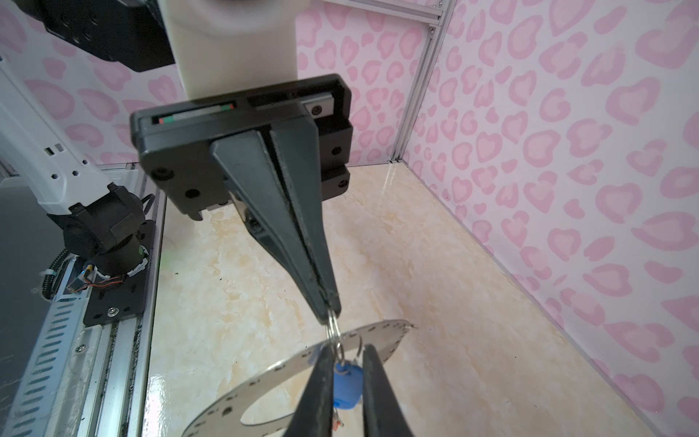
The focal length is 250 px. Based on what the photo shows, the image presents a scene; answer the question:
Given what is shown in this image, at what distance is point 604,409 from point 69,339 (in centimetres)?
83.9

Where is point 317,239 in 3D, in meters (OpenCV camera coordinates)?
(-0.012, 0.008, 0.101)

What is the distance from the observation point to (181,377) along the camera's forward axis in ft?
1.112

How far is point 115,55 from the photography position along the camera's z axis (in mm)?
151

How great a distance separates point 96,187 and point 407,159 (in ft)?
2.699

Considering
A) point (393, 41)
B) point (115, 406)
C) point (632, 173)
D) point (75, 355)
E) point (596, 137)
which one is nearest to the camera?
point (115, 406)

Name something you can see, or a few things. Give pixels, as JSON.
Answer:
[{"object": "keyring", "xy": [264, 378]}, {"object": "blue tag", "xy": [346, 386]}]

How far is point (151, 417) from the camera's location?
12.03 inches

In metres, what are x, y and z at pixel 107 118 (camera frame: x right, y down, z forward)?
(-0.543, -0.214, 0.553)

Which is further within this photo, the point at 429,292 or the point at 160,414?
the point at 429,292

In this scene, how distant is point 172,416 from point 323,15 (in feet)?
2.525

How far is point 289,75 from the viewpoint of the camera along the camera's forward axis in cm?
12.9

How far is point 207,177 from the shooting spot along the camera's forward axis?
0.378ft

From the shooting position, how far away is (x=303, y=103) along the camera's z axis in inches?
4.96

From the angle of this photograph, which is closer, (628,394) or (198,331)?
(198,331)

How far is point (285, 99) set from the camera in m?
0.126

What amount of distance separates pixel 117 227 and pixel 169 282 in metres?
0.122

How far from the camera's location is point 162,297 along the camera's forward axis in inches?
16.09
